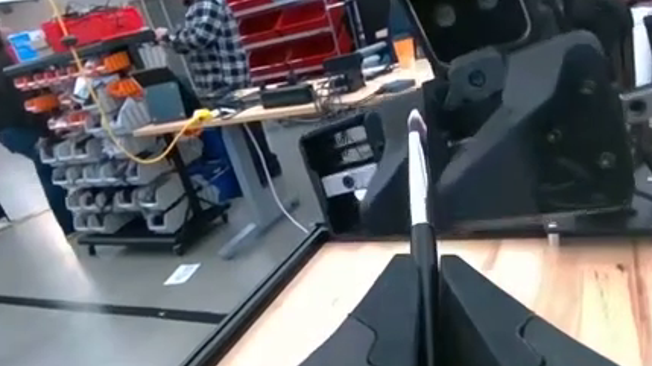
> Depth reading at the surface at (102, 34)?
268 centimetres
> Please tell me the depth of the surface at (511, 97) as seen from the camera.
15 centimetres
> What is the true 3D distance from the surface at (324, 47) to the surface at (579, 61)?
492 centimetres
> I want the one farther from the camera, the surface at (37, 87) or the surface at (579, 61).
the surface at (37, 87)
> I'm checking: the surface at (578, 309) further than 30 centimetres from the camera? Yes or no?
yes
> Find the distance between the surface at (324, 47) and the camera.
490 centimetres
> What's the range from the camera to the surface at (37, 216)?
456 centimetres
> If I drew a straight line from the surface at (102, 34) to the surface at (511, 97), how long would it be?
289 centimetres
